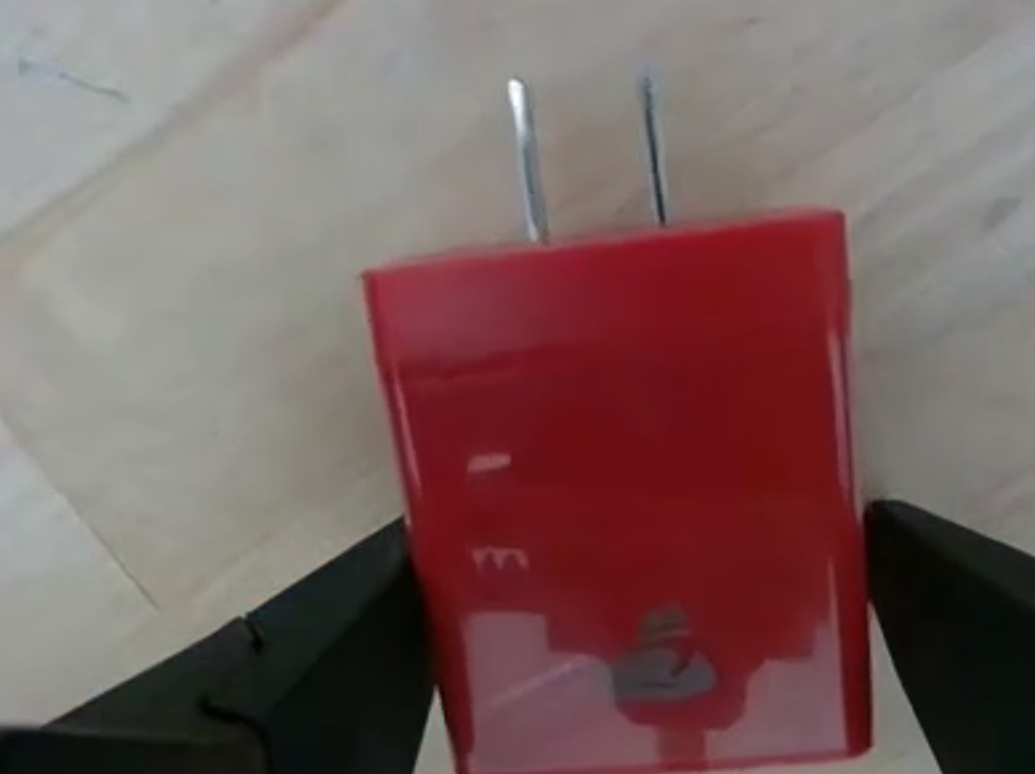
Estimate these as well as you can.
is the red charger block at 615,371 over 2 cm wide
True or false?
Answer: True.
